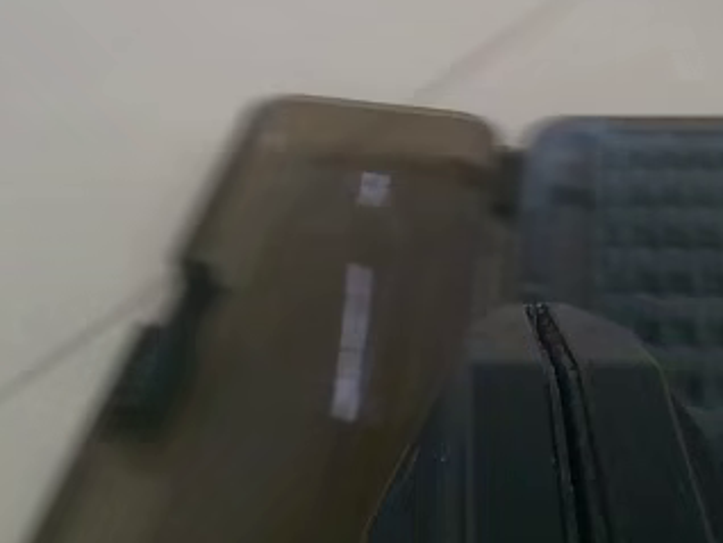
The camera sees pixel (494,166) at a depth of 26.2 cm.
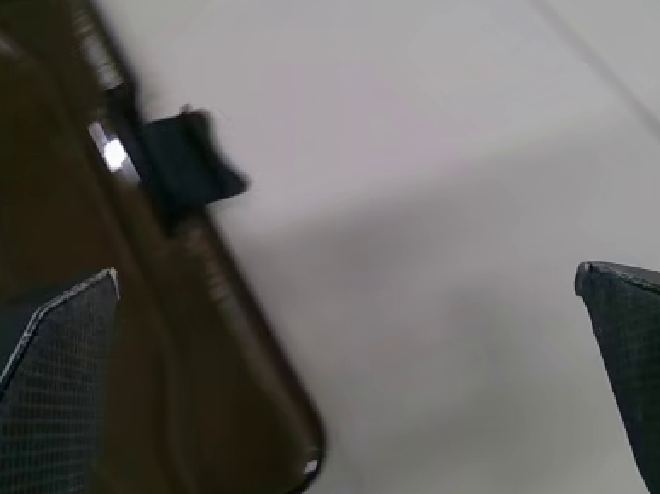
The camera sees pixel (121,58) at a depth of 21.2 cm.
